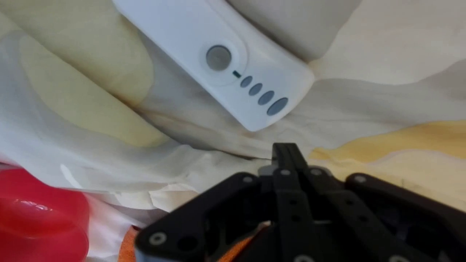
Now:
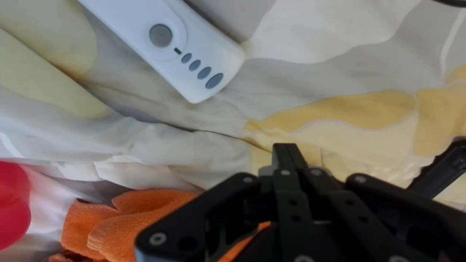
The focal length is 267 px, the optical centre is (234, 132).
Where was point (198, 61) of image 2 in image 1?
[260, 84]
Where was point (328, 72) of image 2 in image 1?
[421, 92]
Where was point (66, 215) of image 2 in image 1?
[122, 242]
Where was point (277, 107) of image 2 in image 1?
[352, 134]
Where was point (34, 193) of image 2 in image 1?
[94, 219]
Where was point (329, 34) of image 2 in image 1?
[425, 44]
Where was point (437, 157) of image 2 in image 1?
out of view
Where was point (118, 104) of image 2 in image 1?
[174, 132]
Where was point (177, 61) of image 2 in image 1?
[236, 85]
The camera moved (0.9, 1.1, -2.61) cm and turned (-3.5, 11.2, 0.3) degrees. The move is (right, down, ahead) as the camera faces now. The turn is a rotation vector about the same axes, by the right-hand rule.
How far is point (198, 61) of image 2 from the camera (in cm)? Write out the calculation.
Match in image 1: (260, 84)
Lens distortion: small
Without the rotation = (260, 84) rotated by (3.5, -11.2, -0.3) degrees = (207, 67)
Disparity in x = 207 - 198 = 9 px, too small to triangulate
Depth ≈ 19.3 cm
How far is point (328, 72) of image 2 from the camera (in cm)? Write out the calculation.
Match in image 1: (421, 92)
Lens distortion: small
Without the rotation = (421, 92) rotated by (3.5, -11.2, -0.3) degrees = (353, 79)
Disparity in x = 353 - 328 = 25 px
Pixels from centre = 353 - 234 = 119 px
Depth = (focal length * move right - pixels from centre * move ahead) / disparity = (267 * 0.9 - 119 * (-2.61)) / 25 = (240.3 - (-310.59)) / 25 = 550.89 / 25 = 22.0 cm
